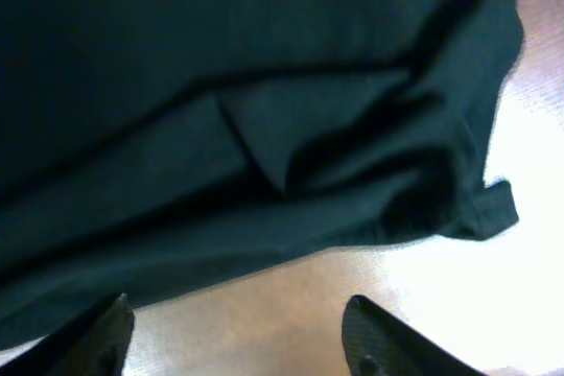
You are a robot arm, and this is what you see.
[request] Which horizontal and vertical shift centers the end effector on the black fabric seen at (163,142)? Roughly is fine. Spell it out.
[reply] left by forty-two millimetres, then up by fourteen millimetres
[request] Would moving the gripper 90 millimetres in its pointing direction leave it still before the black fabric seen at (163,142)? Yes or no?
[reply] yes
